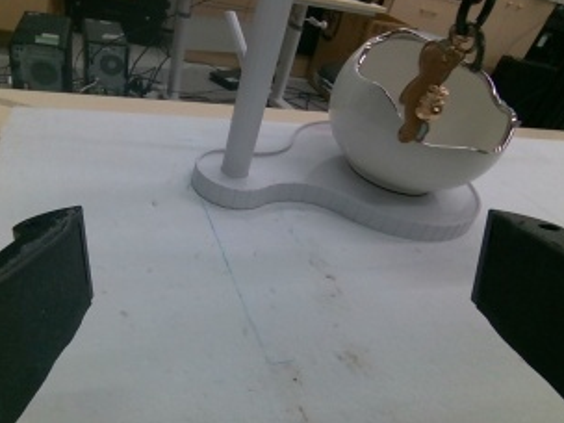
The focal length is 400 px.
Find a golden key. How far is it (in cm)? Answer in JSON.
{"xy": [422, 95], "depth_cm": 24.9}
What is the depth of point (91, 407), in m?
0.157
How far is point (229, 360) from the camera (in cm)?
18.7
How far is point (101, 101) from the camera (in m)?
0.415
